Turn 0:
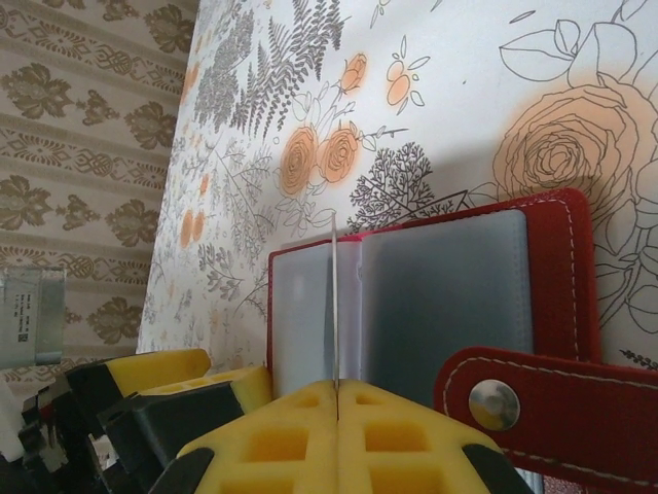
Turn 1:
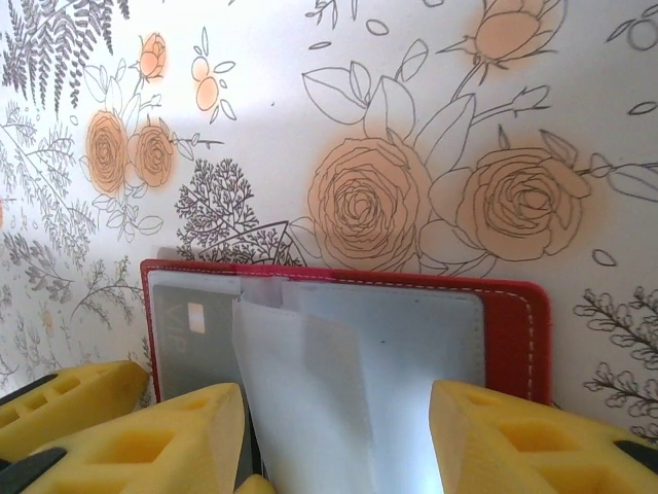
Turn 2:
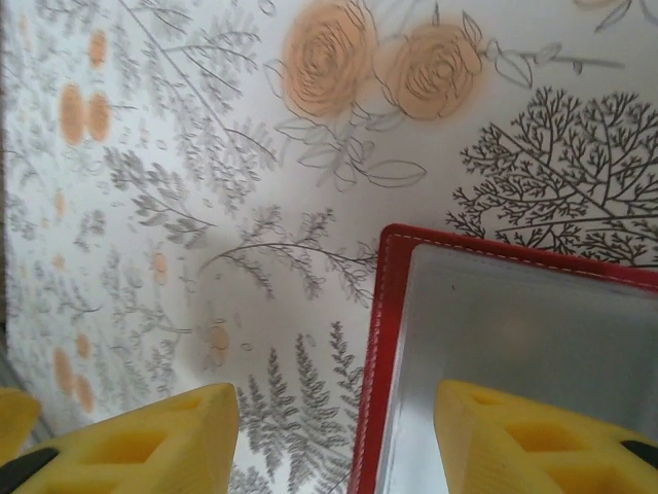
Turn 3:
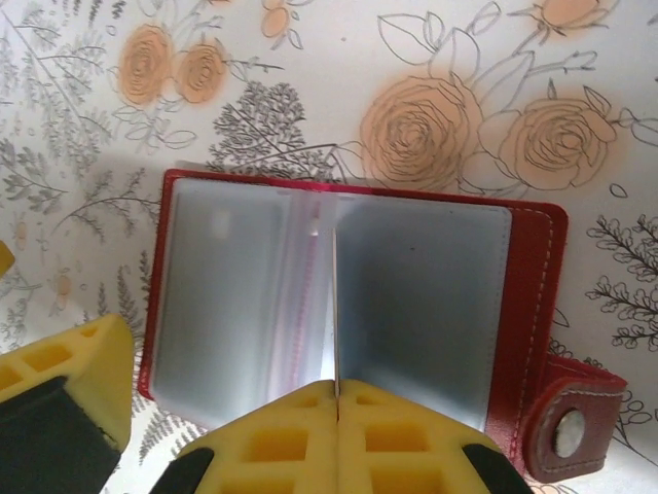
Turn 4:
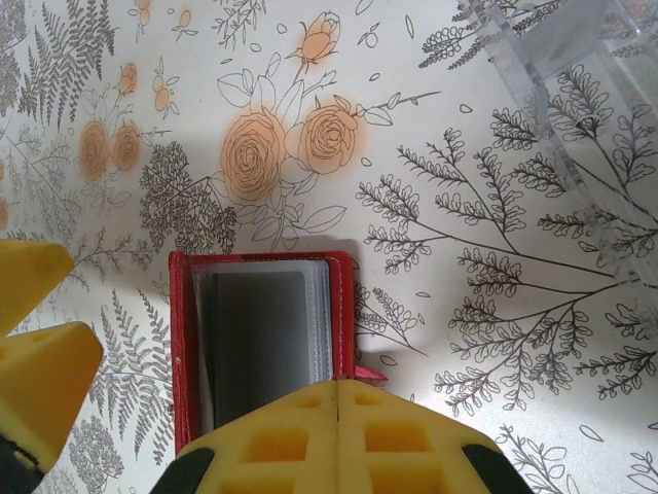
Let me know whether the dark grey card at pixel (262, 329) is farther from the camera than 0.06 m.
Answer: yes
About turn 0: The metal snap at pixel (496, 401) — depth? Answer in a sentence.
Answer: The camera is 0.080 m from the metal snap at pixel (496, 401).
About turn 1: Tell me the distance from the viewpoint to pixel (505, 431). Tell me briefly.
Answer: 0.070 m from the camera.
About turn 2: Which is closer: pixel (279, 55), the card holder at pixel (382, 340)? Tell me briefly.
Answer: Closer: the card holder at pixel (382, 340)
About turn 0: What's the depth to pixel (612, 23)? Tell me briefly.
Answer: Roughly 0.098 m.
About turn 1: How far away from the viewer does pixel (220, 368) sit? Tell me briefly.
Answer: Depth: 0.144 m.
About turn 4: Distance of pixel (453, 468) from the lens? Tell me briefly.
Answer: Estimated at 0.058 m.
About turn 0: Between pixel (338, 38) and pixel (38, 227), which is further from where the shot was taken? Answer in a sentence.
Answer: Pixel (38, 227), it's more distant.
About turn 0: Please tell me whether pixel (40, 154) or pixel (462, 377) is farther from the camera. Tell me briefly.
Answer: Pixel (40, 154), by depth.
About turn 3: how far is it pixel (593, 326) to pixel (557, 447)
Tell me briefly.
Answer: Around 0.036 m, point to point.
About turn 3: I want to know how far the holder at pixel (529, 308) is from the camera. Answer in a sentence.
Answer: It's about 0.100 m away.
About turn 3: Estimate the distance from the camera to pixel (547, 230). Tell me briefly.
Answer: Somewhere near 0.102 m.
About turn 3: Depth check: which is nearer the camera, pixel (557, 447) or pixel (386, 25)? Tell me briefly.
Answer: Pixel (557, 447), it seems.
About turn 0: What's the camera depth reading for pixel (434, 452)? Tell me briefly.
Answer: Close to 0.062 m.
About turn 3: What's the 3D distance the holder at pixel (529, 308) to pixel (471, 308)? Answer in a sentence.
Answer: It comes to 0.014 m.
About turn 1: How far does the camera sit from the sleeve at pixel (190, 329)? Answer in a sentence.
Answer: It's 0.151 m away.
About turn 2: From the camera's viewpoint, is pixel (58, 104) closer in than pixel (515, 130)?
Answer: no
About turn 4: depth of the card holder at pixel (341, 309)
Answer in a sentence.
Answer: The depth is 0.143 m.
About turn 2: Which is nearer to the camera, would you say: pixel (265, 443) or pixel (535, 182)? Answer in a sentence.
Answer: Pixel (535, 182) is the nearer one.
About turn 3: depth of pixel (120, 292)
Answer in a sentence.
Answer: I'd say 0.202 m.
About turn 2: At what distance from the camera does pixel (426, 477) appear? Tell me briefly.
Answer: Maybe 0.124 m.
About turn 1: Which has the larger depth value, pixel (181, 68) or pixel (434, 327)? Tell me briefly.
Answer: Pixel (181, 68).
